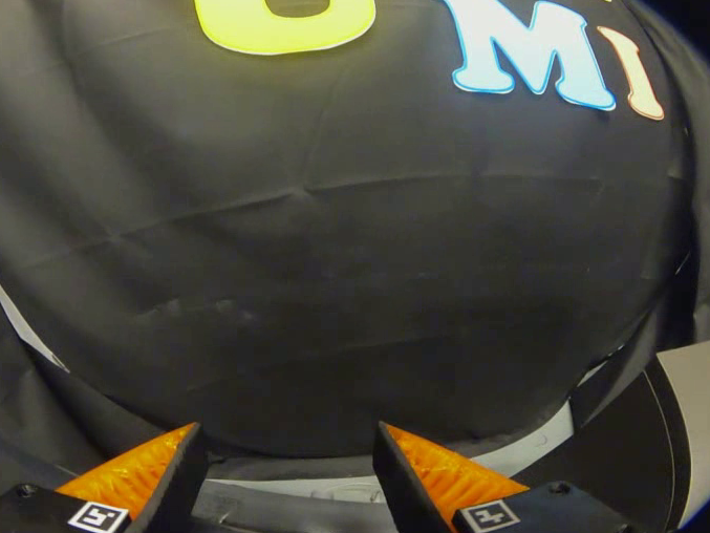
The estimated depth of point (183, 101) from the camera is 41 cm.
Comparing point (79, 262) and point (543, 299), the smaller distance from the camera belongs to point (79, 262).
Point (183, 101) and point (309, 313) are 45 cm apart.
